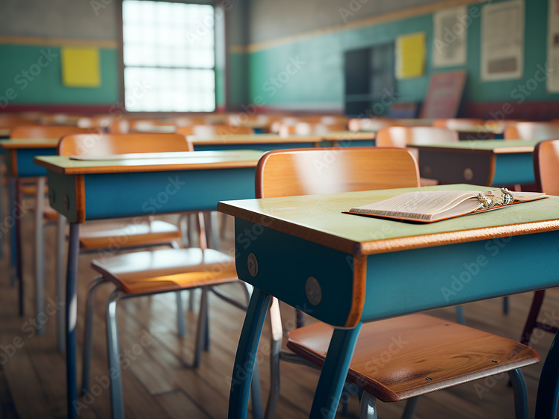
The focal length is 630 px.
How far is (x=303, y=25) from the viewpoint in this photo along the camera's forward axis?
9.49 meters

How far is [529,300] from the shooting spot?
3000mm

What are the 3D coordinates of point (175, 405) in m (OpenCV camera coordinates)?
(-0.32, 0.61, 1.96)

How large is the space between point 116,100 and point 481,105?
19.6 feet

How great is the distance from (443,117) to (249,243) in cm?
609

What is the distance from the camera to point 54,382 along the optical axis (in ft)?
7.12

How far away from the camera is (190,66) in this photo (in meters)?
11.1

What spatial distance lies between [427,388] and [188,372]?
133 centimetres

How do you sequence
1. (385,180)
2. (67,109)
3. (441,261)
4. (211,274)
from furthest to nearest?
1. (67,109)
2. (211,274)
3. (385,180)
4. (441,261)

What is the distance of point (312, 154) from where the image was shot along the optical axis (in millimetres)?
1371

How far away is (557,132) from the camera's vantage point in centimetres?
377

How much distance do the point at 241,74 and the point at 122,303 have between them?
8.77m

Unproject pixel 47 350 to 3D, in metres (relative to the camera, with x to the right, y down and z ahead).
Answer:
(-0.90, 0.55, 2.48)

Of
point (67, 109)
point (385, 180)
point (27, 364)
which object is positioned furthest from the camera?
point (67, 109)

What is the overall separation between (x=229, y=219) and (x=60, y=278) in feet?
7.98

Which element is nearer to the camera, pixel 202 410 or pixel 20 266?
pixel 202 410

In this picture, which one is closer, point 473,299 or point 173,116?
point 473,299

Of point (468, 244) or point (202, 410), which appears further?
point (202, 410)

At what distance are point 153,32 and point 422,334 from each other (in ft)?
33.7

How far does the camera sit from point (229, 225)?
492cm

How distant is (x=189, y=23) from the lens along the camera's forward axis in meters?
11.0

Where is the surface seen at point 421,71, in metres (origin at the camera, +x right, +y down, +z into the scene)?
(1.63, -1.59, 7.19)

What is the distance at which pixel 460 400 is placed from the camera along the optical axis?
1916mm
